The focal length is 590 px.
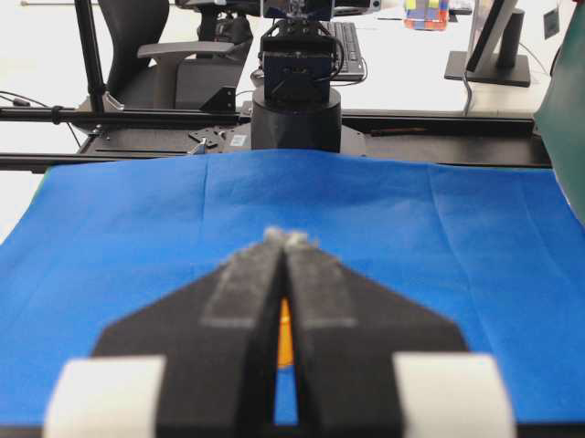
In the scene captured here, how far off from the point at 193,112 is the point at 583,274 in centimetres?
62.3

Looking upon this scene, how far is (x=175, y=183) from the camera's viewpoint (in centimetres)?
76.9

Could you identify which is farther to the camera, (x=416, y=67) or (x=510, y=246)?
(x=416, y=67)

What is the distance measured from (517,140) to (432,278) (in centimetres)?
42.1

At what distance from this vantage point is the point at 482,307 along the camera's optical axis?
58.8 centimetres

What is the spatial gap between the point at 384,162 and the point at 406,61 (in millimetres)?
643

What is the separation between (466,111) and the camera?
105.0cm

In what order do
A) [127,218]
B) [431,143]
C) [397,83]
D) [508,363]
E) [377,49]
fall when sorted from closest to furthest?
[508,363]
[127,218]
[431,143]
[397,83]
[377,49]

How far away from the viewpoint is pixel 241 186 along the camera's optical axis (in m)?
0.75

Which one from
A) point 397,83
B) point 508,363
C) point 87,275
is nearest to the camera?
point 508,363

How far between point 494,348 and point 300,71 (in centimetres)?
39.3

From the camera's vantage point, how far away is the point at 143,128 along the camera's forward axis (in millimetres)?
969

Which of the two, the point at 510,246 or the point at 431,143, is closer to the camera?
the point at 510,246

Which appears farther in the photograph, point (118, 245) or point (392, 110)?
point (392, 110)

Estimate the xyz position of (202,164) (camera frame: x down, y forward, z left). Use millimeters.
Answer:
(-84, 791, 115)

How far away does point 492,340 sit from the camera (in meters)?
0.55

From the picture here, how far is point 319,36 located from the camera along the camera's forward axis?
2.326 ft

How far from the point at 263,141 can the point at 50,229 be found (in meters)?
0.29

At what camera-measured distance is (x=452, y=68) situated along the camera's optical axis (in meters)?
1.29

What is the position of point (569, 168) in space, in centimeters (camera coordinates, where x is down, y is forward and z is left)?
(-7.1, 71.7, -33.8)

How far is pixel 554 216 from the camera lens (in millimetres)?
726

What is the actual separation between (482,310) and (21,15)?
2882 millimetres

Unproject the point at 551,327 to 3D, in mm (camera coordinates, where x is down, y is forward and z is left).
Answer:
(95, 564, -250)
